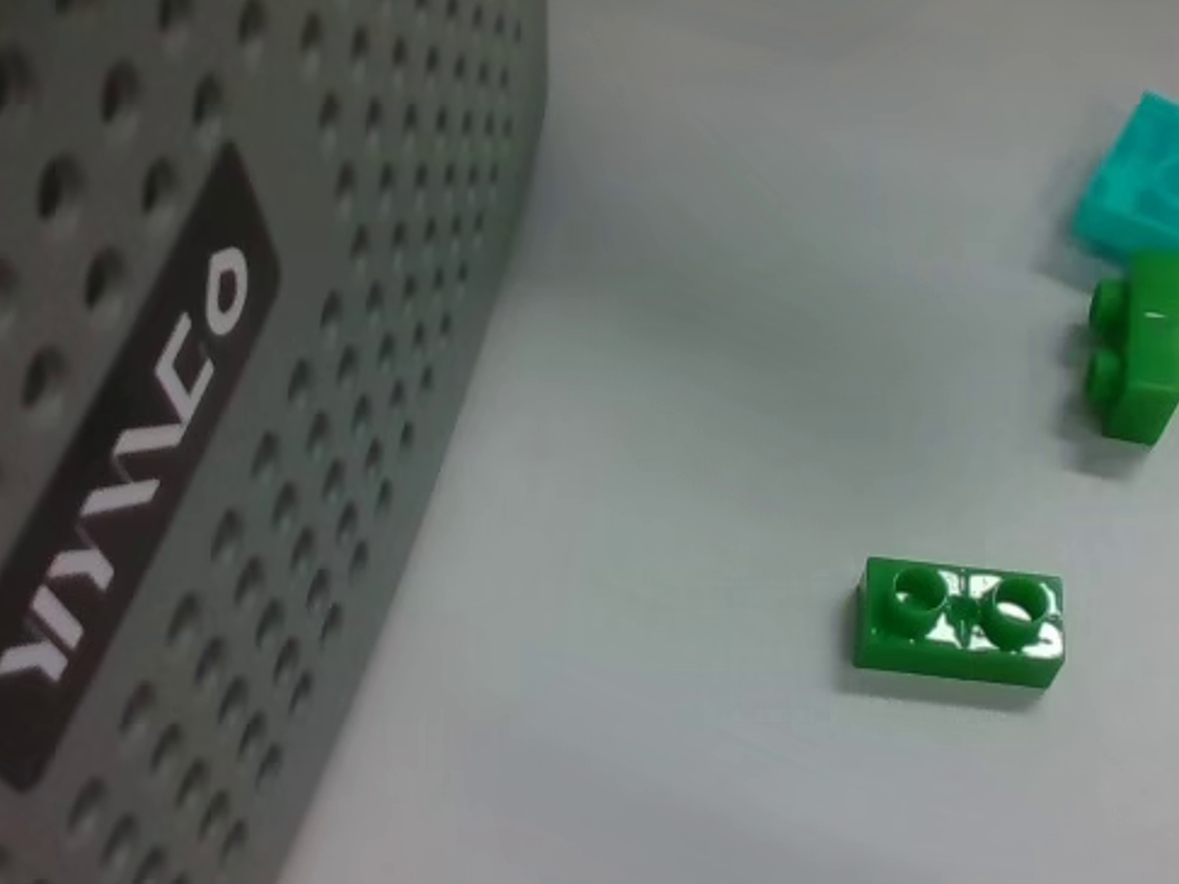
What's the end-to-end length of the green block at <930, 616>?
A) 3.1 centimeters
B) 6.3 centimeters

A

Give me the width of the green block at <930, 616>, please. Use cm.

1.7 centimeters

What's the camera's distance to the green block at <930, 616>?
A) 22.8 centimeters
B) 45.9 centimeters
C) 186.8 centimeters
D) 92.6 centimeters

A

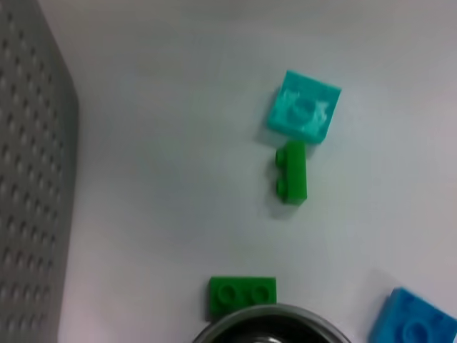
Give me the width of the teal block at <305, 103>, please.
A) 7.5 centimeters
B) 2.0 centimeters
C) 4.8 centimeters
D) 3.1 centimeters

D

What's the camera's distance to the teal block at <305, 103>?
A) 11.6 centimeters
B) 23.4 centimeters
C) 47.4 centimeters

B

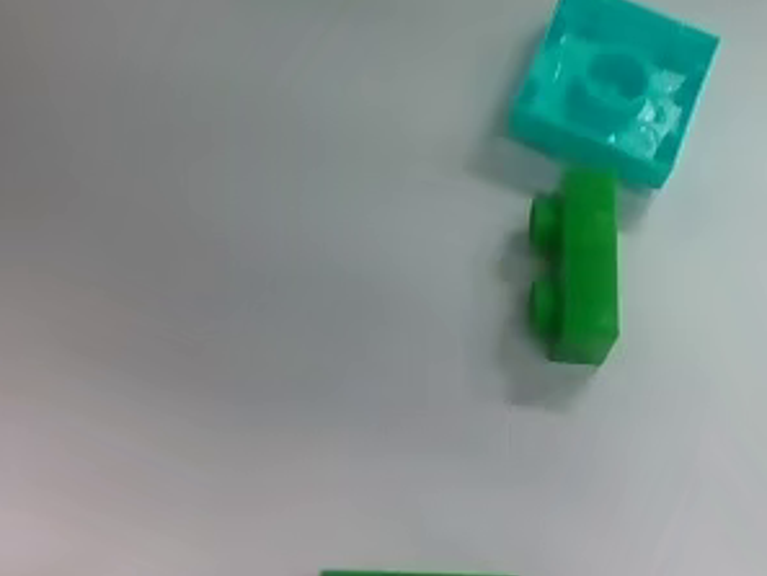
What's the camera's distance to the teal block at <615, 73>?
A) 14.5 centimeters
B) 29.5 centimeters
C) 59.8 centimeters

B

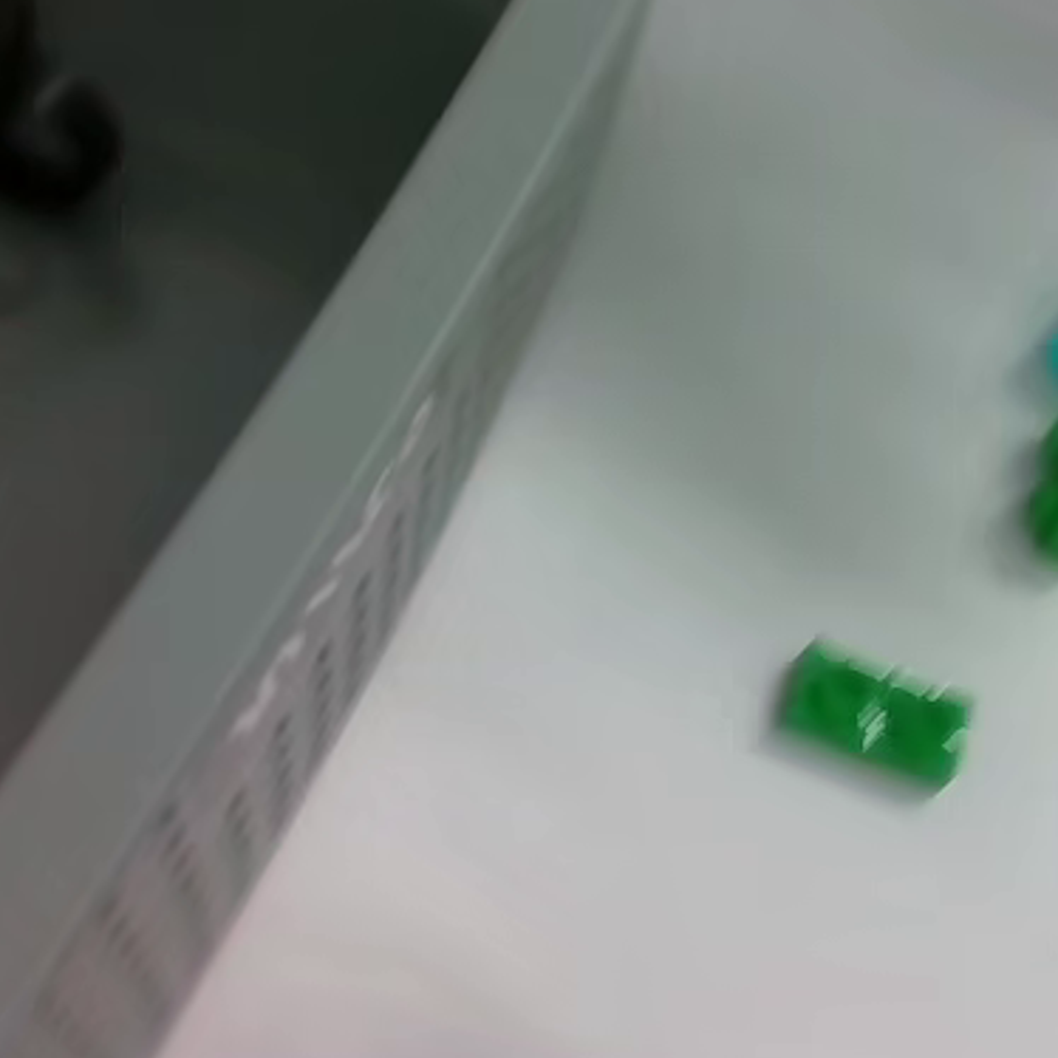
What's the camera's distance to the green brick at <900, 725>?
A) 29.9 centimeters
B) 16.1 centimeters
C) 8.7 centimeters

A

